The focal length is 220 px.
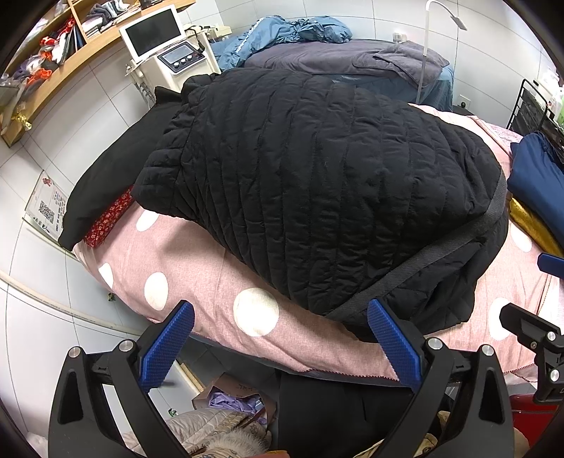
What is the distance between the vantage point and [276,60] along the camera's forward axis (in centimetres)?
100.4

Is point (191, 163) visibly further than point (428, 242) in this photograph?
Yes

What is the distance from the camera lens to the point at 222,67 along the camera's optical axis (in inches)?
44.08

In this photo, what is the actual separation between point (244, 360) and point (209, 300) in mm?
741

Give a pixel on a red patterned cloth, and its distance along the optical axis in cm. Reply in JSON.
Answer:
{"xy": [109, 218], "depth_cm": 43.5}

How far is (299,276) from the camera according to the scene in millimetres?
222

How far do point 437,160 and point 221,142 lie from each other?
0.211 meters

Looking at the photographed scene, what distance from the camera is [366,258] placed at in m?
0.180

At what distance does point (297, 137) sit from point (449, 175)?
0.443 ft

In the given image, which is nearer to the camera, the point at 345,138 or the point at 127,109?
the point at 345,138

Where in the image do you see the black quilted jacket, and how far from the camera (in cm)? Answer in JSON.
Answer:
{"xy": [317, 183], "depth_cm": 17.1}

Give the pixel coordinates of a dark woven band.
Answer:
[455,247]

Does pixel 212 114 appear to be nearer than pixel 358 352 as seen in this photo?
Yes

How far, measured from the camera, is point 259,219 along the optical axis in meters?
0.220

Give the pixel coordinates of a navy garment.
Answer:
[536, 183]

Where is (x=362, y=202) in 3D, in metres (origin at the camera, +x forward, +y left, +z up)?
(0.159, -0.063, 0.027)

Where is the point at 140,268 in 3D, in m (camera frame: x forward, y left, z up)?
(0.383, 0.301, -0.067)

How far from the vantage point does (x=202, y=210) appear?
281 millimetres

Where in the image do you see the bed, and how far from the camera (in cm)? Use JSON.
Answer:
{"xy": [197, 282], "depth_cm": 33.6}

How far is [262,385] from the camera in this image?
2.608 ft

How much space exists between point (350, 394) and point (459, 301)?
254 mm

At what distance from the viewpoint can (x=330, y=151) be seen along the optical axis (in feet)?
0.532
